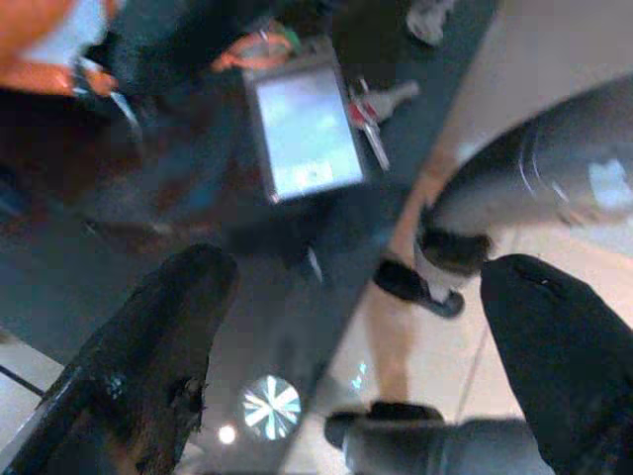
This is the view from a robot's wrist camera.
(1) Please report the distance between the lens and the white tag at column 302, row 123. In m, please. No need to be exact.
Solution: 0.25 meters.
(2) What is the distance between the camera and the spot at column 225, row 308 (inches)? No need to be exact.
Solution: 4 inches.
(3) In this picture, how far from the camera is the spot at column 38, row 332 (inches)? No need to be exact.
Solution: 9 inches.
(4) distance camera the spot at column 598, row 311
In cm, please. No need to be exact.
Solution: 7 centimeters.
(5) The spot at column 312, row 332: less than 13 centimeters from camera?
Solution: No.
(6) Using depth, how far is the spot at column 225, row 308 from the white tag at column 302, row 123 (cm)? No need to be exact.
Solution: 18 centimeters.
